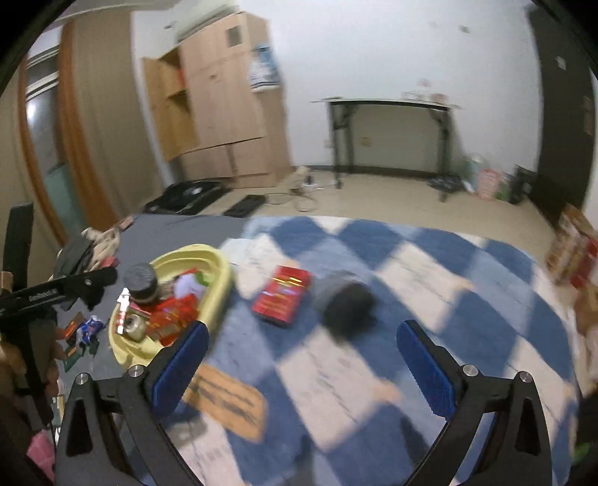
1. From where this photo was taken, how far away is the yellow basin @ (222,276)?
Along the camera's viewing axis, the yellow basin @ (222,276) is 39.9 cm out.
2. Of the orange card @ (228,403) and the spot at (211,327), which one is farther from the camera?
When the spot at (211,327) and the orange card @ (228,403) are compared by camera distance, the farther is the spot at (211,327).
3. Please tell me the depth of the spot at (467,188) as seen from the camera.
Looking through the camera, the spot at (467,188) is about 155.1 cm away.
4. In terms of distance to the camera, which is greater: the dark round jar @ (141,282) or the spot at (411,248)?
Of the dark round jar @ (141,282) and the spot at (411,248), the more remote from the camera is the spot at (411,248).
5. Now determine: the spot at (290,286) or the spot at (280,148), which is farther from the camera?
Between the spot at (290,286) and the spot at (280,148), the greater distance from the camera belongs to the spot at (280,148).
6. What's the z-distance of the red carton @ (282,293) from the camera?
Looking through the camera, the red carton @ (282,293) is about 36.0 cm away.
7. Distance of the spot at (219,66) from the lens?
The range from the camera to the spot at (219,66) is 138.0 cm.
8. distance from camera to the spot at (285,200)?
As far as I can tell, the spot at (285,200) is 174.1 cm from the camera.
